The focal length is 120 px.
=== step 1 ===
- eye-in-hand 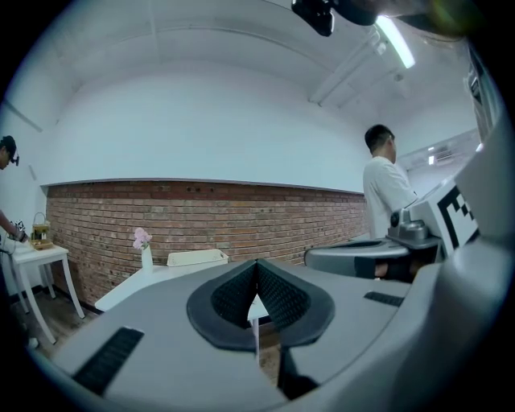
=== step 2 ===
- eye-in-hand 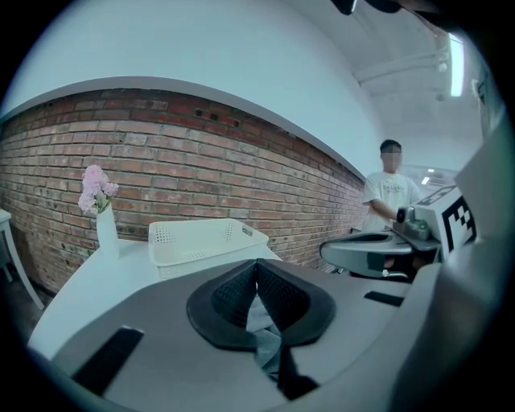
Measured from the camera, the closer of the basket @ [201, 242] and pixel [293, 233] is the basket @ [201, 242].
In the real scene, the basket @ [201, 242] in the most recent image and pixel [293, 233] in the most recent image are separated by 64 cm, point to point.
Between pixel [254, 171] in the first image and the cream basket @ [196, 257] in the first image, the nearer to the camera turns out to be the cream basket @ [196, 257] in the first image.
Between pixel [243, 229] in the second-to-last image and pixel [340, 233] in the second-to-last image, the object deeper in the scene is pixel [340, 233] in the second-to-last image.
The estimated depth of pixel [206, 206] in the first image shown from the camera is 95 cm.
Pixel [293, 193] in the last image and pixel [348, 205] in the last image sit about 100 cm from each other.
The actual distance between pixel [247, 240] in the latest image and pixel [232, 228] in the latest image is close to 10 cm.
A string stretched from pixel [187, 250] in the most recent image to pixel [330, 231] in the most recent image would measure 129 cm.
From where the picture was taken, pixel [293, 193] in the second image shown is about 79 cm away.
